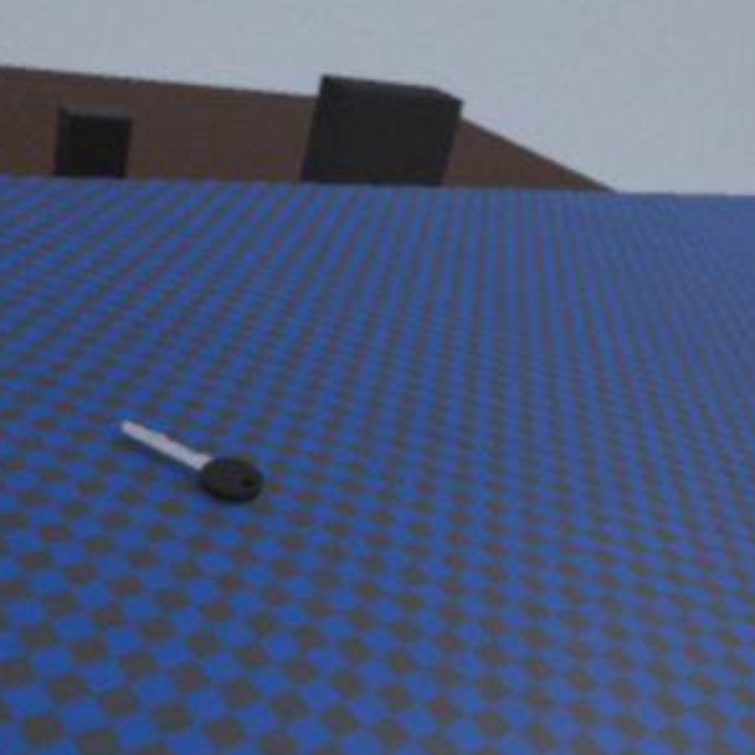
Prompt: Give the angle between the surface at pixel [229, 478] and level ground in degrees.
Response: 1°.

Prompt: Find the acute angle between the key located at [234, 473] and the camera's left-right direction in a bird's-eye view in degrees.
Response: 17°.

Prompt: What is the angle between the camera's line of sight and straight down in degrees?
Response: 64°.

